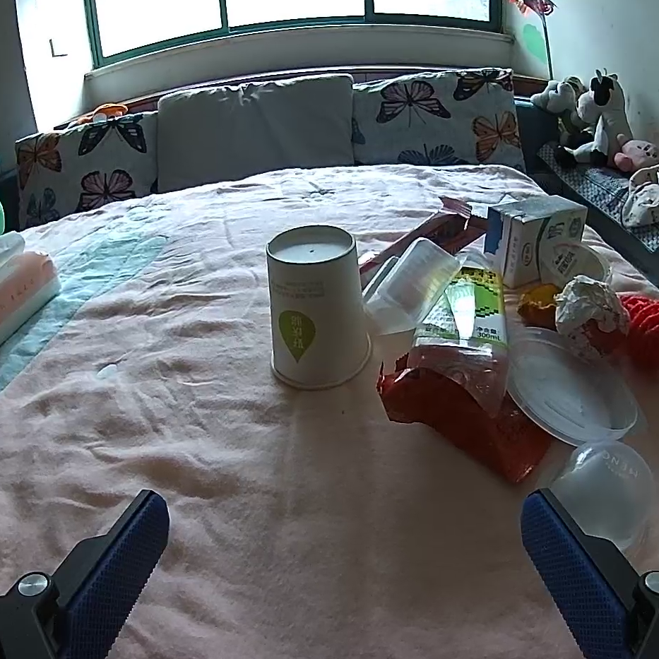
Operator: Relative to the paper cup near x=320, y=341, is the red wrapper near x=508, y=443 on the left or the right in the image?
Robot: Right
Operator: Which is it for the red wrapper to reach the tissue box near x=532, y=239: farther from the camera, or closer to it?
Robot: Farther
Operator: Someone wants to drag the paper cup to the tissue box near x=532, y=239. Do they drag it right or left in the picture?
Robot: Right
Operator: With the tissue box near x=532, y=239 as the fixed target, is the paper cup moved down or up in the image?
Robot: Up
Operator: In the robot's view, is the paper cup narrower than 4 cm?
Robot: No
